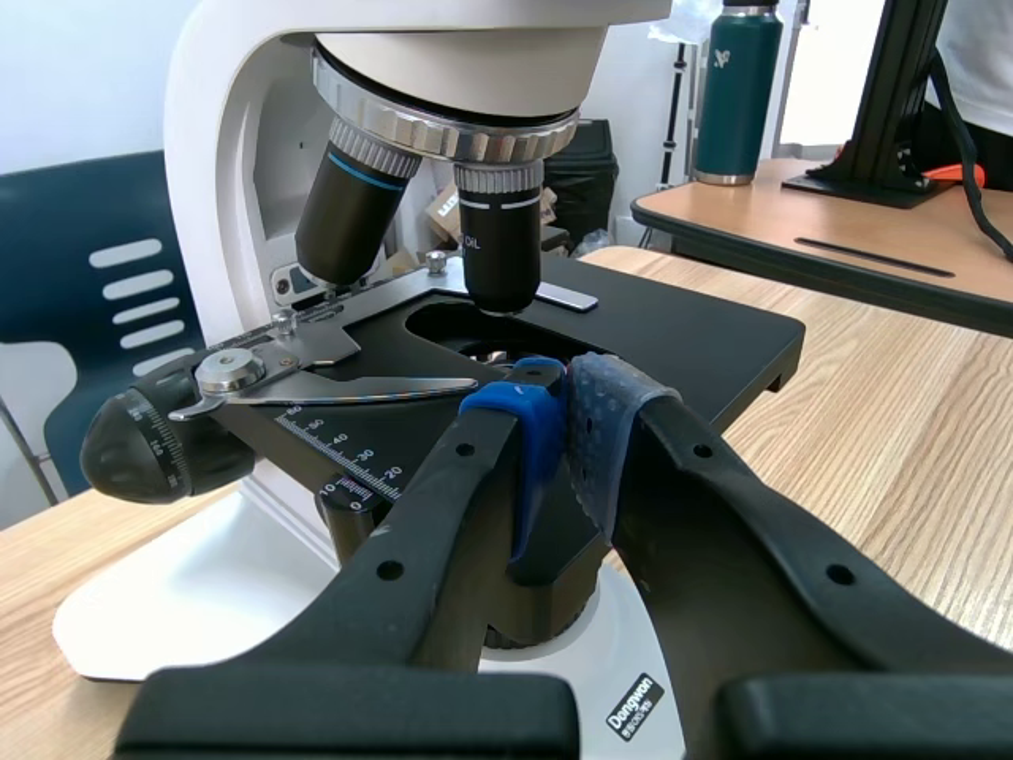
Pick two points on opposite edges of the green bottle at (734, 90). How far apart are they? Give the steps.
True size ≈ 9.9 cm
Edges: (704, 85), (770, 96)
Size in the image = √((770 - 704)² + (96 - 85)²) = 67 px
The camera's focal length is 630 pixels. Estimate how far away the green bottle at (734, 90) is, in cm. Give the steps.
Distance = focal length · true size / size in the image = 630 · 9.9 / 67 = 93.1 cm
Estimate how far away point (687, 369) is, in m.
0.172
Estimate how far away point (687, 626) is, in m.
0.092
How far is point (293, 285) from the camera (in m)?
0.229
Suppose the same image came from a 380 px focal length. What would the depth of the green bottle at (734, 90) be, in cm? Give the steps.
Distance = focal length · true size / size in the image = 380 · 9.9 / 67 = 56.1 cm
